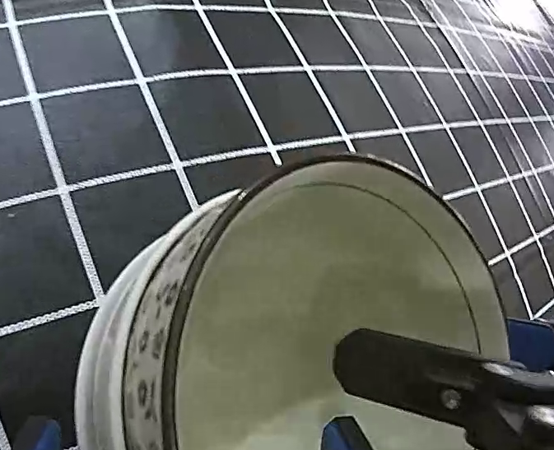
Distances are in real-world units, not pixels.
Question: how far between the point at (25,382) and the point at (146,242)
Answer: 71 mm

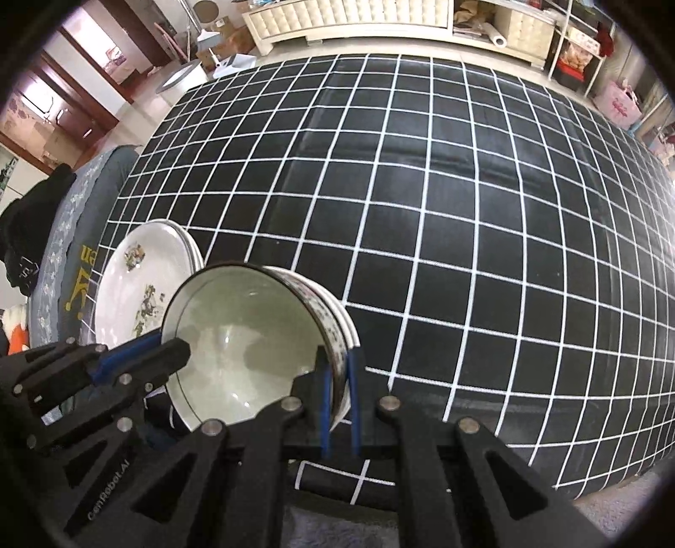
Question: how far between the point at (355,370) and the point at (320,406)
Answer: 25 mm

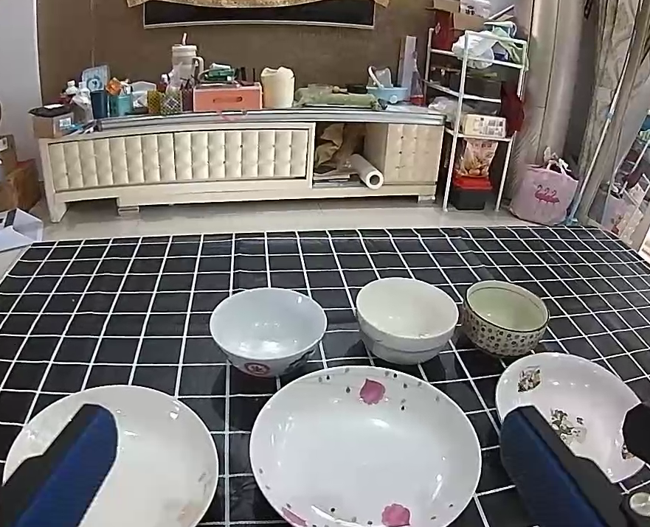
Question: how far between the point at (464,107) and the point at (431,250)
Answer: 1381 mm

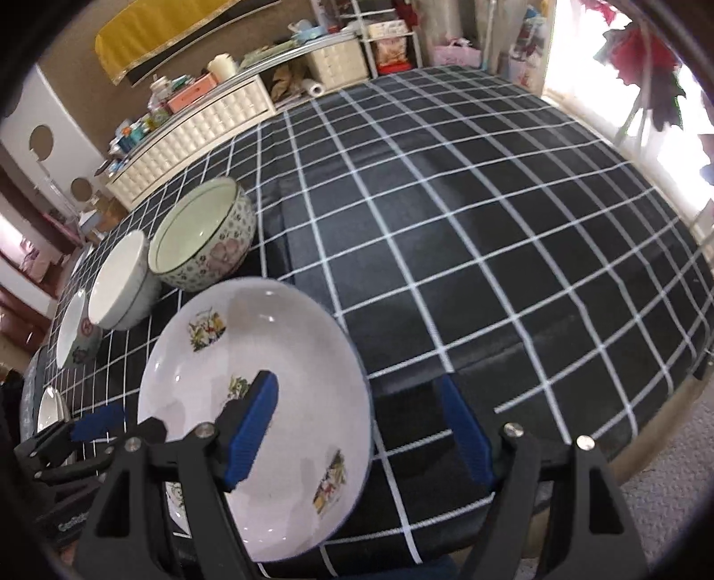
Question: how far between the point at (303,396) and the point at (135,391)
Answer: 208 mm

